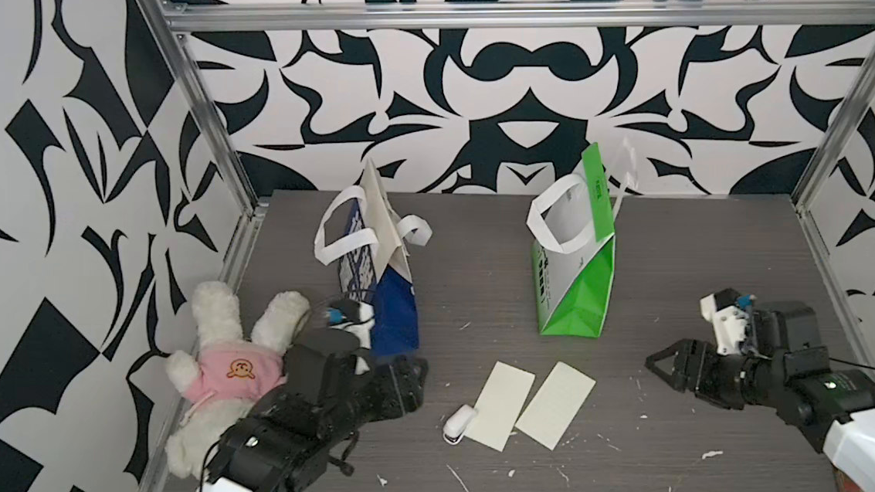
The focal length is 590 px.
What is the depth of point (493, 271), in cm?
110.1
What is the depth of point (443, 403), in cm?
94.6
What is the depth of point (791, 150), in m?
1.18
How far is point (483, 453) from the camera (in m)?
0.90
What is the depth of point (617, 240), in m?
0.83
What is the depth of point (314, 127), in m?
1.13
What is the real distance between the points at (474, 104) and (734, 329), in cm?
62.8
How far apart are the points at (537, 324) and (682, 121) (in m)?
0.49
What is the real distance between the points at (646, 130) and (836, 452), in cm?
74.2
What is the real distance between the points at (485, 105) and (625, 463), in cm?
67.5
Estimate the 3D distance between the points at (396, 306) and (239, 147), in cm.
51.3
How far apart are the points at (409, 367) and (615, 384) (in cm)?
41.1
